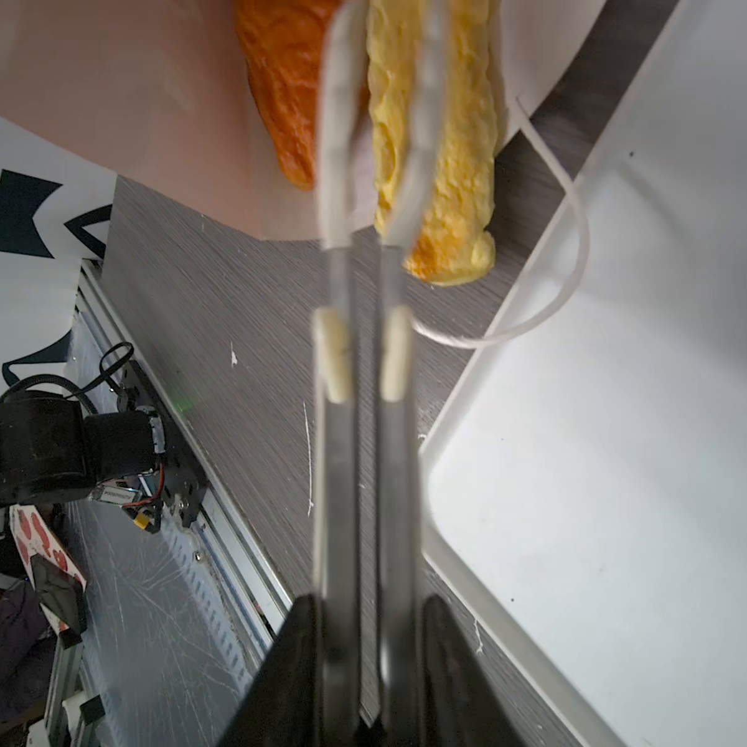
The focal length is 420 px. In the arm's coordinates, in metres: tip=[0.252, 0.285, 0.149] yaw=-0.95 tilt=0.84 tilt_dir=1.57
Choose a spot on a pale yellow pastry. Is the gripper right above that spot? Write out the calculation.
Pale yellow pastry: at (453, 255)
Going straight down, the gripper lands at: (558, 492)
Gap right in the image ≈ -0.028 m
Gap up in the image ≈ 0.098 m
Image right, in the arm's axes = (cos(yaw), sin(yaw)) = (cos(-0.95), sin(-0.95)) = (0.582, -0.813)
Image up, in the arm's axes = (-sin(yaw), cos(yaw)) = (0.813, 0.582)
Move = gap right · image right + gap up · image up = -0.028 · (0.582, -0.813) + 0.098 · (0.813, 0.582) = (0.063, 0.080) m
Target = tip + move = (0.252, 0.285) + (0.063, 0.080) = (0.315, 0.365) m
Length of the move = √(0.063² + 0.080²) = 0.102 m
Lined up (within 0.02 m)? 0.102 ≥ 0.02, so no
